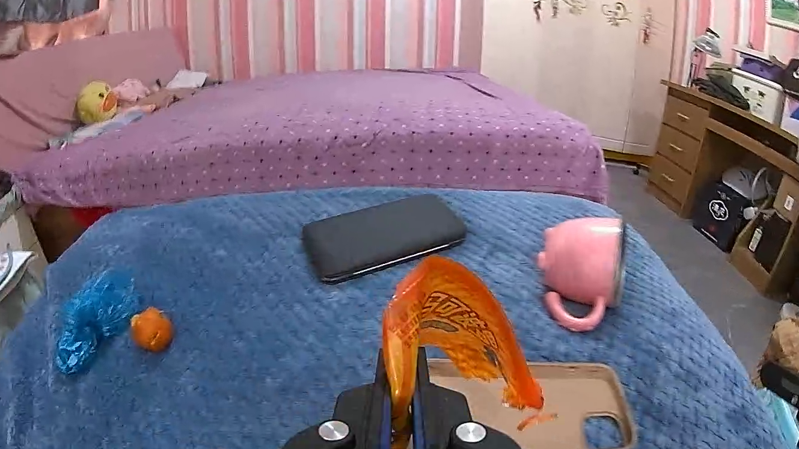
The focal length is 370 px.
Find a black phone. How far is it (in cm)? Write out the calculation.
Location: (383, 238)
Opposite edges: (306, 257), (460, 217)
Span in the image = √((460 − 306)² + (257 − 217)²) = 159 px
Actual span ≈ 16.1 cm
Distance = focal length × actual span ÷ span in the image = 370 × 16.1 ÷ 159 = 37.5 cm
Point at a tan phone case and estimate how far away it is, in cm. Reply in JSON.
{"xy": [582, 397], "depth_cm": 22.3}
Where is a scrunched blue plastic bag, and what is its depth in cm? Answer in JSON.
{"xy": [94, 318], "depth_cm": 22.5}
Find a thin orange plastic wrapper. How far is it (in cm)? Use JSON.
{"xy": [456, 337], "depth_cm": 14.6}
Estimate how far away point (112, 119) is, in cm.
127.7
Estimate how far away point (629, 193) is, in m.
1.905
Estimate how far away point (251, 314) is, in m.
0.287
